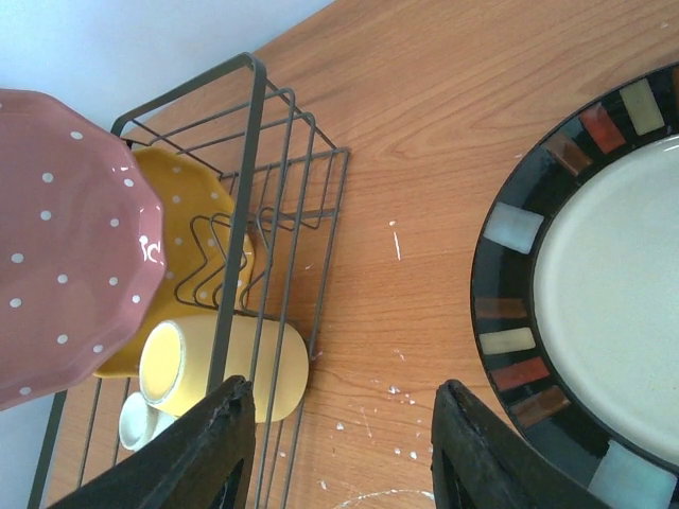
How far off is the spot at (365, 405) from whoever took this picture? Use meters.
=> 0.305 m
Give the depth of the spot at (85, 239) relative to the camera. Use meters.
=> 0.266 m
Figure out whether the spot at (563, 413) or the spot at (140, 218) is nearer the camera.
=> the spot at (563, 413)
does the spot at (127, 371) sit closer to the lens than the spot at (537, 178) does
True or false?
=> false
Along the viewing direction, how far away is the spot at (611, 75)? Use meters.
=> 0.245 m
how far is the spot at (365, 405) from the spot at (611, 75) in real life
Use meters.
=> 0.268 m
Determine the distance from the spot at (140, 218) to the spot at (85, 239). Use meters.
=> 0.036 m
